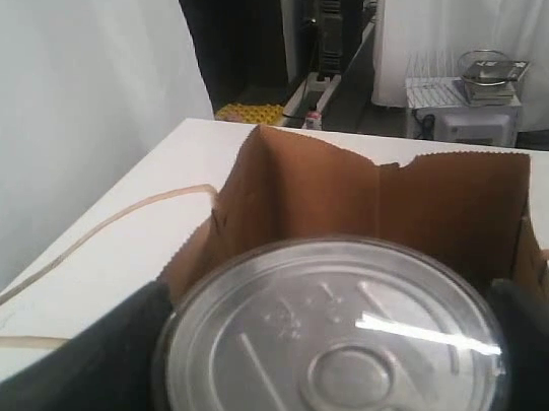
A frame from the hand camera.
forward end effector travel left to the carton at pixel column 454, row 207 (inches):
4.7
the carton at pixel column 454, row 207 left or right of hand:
right
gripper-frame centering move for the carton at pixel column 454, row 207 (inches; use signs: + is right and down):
(2.4, 0.9)
